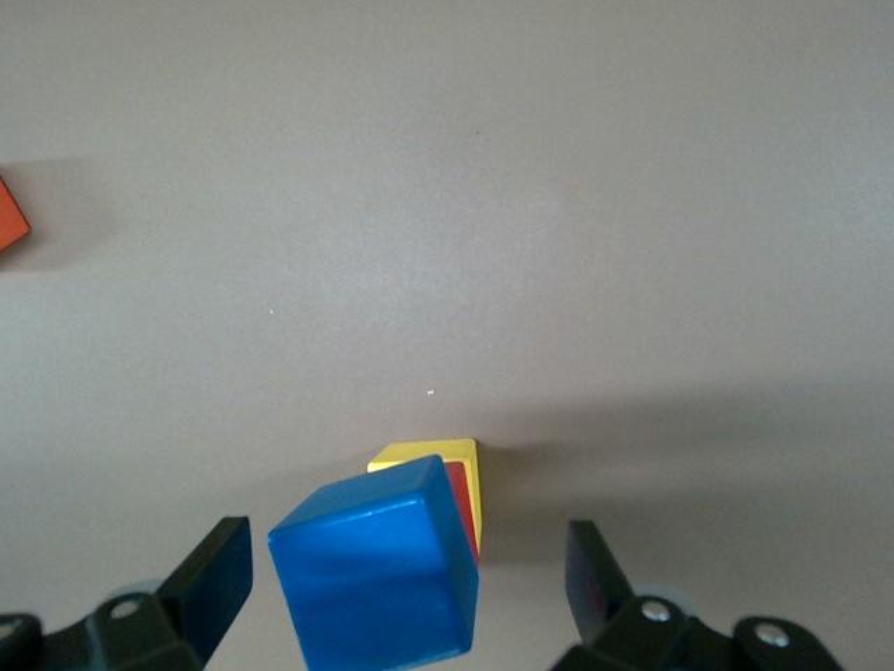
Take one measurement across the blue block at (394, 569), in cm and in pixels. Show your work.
True size ~ 6.1 cm
Endpoints: (286, 602), (469, 547)
Size in pixels = sqrt((469 - 286)**2 + (602 - 547)**2) = 191 px
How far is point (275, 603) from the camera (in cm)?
31.1
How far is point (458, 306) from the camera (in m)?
0.298
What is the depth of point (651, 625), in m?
0.101
